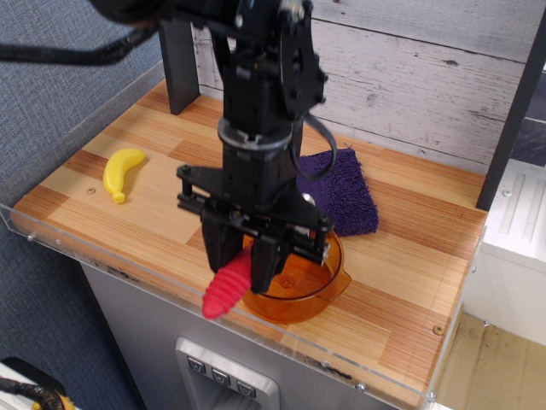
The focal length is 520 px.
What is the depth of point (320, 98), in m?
0.28
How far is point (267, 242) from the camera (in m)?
0.30
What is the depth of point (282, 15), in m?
0.22
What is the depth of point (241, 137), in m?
0.26
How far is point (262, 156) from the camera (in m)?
0.27
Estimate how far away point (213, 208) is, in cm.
31.1
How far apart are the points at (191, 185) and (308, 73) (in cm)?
11.1
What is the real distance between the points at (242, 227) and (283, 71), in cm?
11.1
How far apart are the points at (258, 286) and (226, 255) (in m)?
0.03
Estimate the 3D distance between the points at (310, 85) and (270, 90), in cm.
2.4
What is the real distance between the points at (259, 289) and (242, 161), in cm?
9.0
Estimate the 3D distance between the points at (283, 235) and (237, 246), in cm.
5.7
